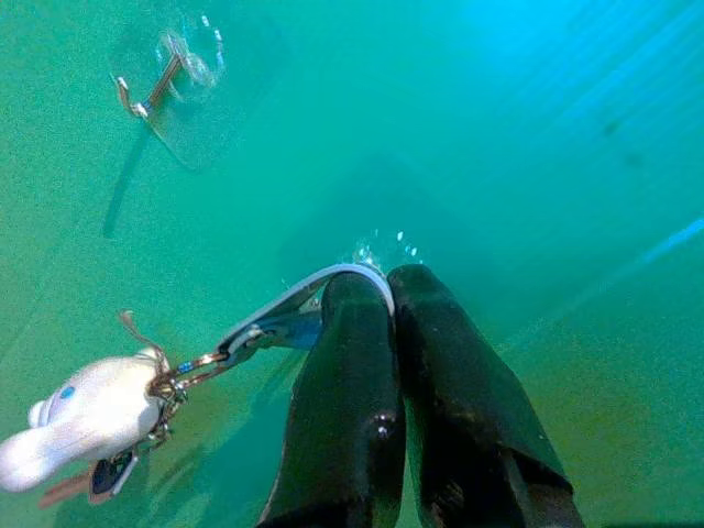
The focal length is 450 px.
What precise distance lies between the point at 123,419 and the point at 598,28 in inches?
5.88

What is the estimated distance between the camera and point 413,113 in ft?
0.380

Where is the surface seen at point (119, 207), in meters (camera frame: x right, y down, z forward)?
(-0.091, -0.021, 0.174)

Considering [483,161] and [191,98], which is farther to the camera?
[191,98]

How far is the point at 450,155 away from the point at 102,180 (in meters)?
0.138

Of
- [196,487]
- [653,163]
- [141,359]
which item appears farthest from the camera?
[196,487]

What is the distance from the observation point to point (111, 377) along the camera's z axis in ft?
0.389

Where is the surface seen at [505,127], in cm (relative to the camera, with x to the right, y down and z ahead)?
(3.8, -3.3, 10.9)

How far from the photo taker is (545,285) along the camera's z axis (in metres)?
0.112

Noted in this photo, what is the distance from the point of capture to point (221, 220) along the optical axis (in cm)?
15.2

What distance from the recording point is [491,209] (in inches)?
4.44

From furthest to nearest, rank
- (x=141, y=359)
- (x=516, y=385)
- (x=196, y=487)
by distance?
(x=196, y=487)
(x=141, y=359)
(x=516, y=385)

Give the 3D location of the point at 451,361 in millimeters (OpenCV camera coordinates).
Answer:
(15, 15, 65)

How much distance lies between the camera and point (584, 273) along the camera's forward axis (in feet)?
0.355

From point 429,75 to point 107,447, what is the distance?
128 millimetres

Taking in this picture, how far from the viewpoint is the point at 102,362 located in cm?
12.1

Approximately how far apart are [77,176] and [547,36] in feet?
0.582

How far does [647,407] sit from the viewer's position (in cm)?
11.1

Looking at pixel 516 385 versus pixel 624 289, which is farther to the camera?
pixel 624 289

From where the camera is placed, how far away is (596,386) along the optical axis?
0.114 meters

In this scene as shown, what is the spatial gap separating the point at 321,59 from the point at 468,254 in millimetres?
67

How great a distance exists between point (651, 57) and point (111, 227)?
0.606ft
